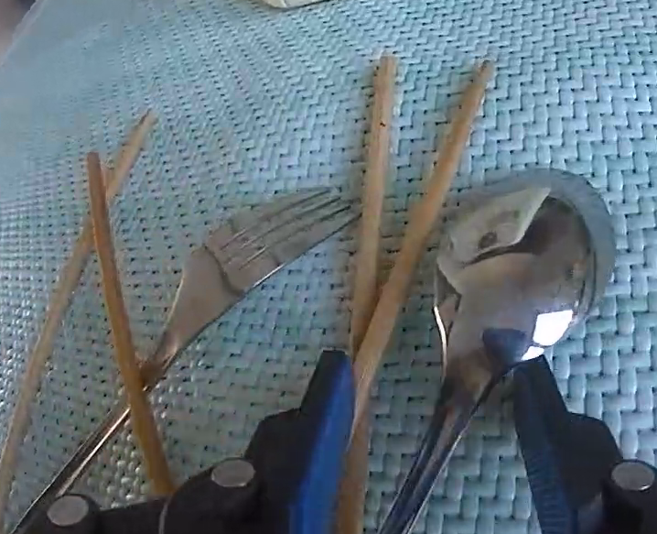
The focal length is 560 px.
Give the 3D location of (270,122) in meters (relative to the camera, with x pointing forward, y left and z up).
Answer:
(0.204, 0.023, 0.053)

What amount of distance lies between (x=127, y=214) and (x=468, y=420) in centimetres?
16.2

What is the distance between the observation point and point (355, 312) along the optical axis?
0.493 ft

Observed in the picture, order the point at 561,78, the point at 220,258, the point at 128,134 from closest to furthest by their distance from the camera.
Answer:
the point at 561,78 → the point at 220,258 → the point at 128,134

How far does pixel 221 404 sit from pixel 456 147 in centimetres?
10.2

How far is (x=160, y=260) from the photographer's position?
0.200m

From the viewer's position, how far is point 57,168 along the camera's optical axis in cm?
27.4

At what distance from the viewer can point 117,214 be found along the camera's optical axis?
22.6 cm

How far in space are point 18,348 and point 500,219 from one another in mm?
206

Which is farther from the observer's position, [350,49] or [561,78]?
[350,49]

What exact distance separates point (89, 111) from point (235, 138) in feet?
0.431

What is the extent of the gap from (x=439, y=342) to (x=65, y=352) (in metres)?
0.147

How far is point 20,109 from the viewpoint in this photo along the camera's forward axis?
347 mm

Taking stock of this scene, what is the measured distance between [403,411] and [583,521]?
0.070 metres

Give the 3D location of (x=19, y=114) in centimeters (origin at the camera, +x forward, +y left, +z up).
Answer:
(34.4, 22.3, 9.9)

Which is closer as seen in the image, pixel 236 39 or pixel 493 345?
pixel 493 345

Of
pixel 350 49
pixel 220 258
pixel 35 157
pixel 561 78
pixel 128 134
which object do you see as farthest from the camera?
pixel 35 157

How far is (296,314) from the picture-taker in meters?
0.162

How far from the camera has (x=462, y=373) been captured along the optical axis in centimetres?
12.5

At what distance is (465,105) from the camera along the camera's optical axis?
0.168 meters

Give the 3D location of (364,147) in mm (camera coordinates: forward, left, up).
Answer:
(180, -11, 39)

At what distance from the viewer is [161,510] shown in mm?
79

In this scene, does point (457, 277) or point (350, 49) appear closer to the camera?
point (457, 277)
